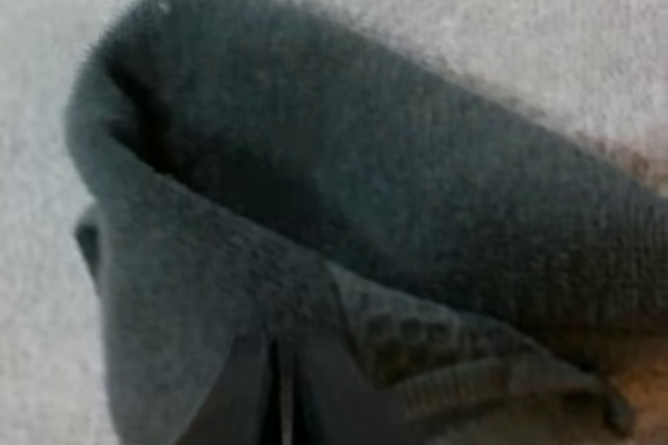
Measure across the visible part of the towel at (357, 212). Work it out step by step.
Physical span ≈ 19.9 cm
Edge pixels: (77, 237), (643, 187)
Apparent span = √((643 − 77)² + (237 − 187)²) = 568 px
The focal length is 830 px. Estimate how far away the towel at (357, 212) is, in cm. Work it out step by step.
Distance = focal length × physical span ÷ apparent span = 830 × 19.9 ÷ 568 = 29.1 cm
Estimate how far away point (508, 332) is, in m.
0.241
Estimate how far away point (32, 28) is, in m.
0.370
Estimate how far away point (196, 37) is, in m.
0.306
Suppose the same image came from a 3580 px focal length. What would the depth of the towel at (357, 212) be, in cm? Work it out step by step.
Distance = focal length × physical span ÷ apparent span = 3580 × 19.9 ÷ 568 = 125.4 cm
